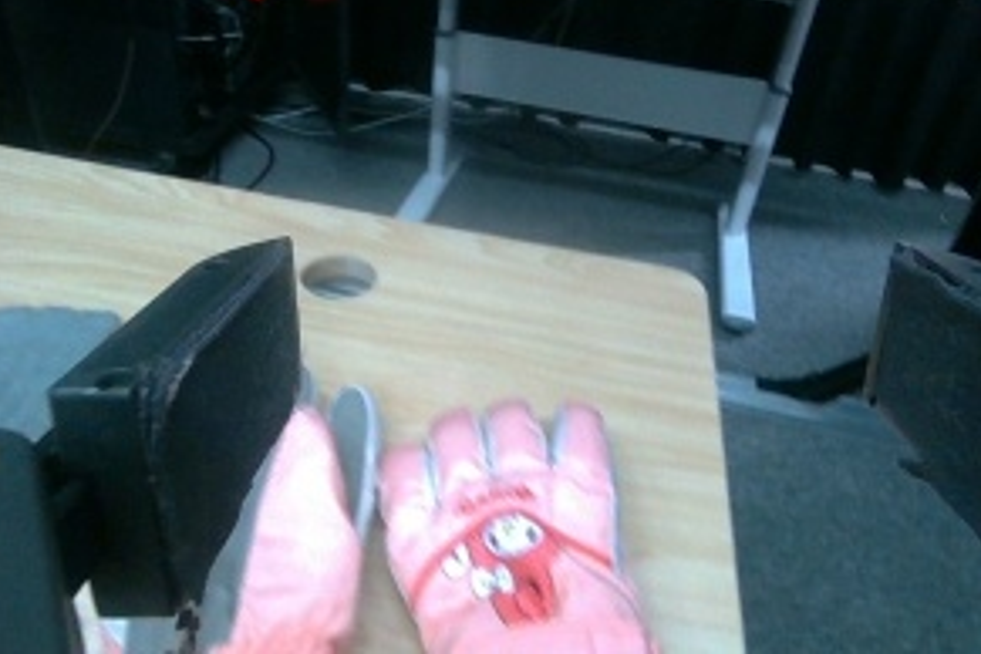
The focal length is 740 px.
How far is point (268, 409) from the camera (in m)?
0.085
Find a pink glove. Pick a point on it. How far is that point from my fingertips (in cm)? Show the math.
Where the fingertips would meet: at (569, 291), depth ≈ 11.2 cm
Pink glove: at (500, 503), depth ≈ 29.4 cm
Ahead = object depth − fingertip depth = 29.4 − 11.2 = 18.2 cm
Right of the fingertips ≈ -1.3 cm
Down from the fingertips ≈ 9.6 cm
Total distance = √(ahead² + right² + down²) = √(18.2² + (-1.3)² + 9.6²) = 20.6 cm
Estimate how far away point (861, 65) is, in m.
2.014
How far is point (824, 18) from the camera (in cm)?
194.8
